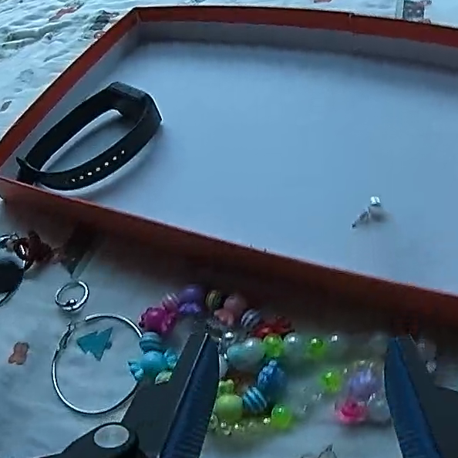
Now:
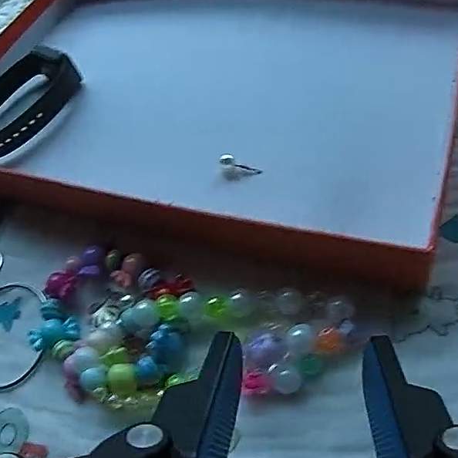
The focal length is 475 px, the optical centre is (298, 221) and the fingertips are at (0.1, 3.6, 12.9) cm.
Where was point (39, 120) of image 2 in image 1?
[121, 157]
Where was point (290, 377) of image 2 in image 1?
[383, 407]
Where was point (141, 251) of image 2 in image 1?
[239, 292]
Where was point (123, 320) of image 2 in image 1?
[229, 355]
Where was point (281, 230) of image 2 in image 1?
[370, 280]
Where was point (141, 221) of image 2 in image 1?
[234, 263]
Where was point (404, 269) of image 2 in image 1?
out of view
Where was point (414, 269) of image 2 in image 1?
out of view
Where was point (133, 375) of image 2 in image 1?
[239, 404]
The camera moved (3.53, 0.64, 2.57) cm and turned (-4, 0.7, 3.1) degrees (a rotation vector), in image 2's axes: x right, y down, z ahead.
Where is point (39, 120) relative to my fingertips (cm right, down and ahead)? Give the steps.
Same point in image 1: (121, 157)
Lens distortion: too large to triangulate
Depth: about 23.0 cm
Right of the camera: about -14.3 cm
Down from the camera: about -5.6 cm
From the fingertips = (right, down, depth) - fingertips = (-14.3, -5.6, 23.0) - (0.1, 3.6, 12.9) = (-14.4, -9.2, 10.1) cm
Between the fingers? no
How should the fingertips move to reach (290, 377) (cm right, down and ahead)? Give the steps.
Same point in image 1: (383, 407)
Lens distortion: too large to triangulate
Depth: about 14.4 cm
Right of the camera: about -0.3 cm
Down from the camera: about 4.9 cm
From the fingertips = (right, down, depth) - fingertips = (-0.3, 4.9, 14.4) - (0.1, 3.6, 12.9) = (-0.4, 1.3, 1.5) cm
Between the fingers? maybe
